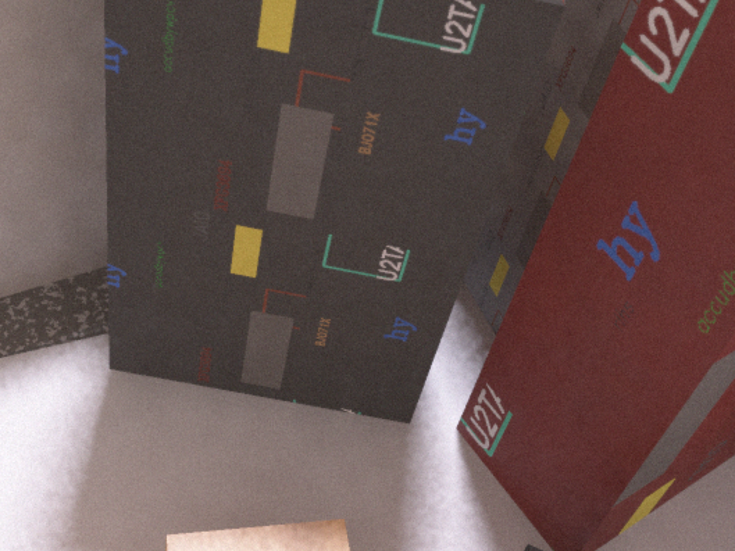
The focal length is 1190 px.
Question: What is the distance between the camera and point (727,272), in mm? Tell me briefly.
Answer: That's 247 mm.

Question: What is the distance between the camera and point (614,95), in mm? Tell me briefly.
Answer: That's 255 mm.

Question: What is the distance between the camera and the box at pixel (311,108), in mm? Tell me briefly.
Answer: That's 269 mm.

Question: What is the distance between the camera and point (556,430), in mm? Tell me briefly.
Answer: That's 325 mm.

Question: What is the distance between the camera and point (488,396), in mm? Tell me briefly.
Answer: That's 349 mm.

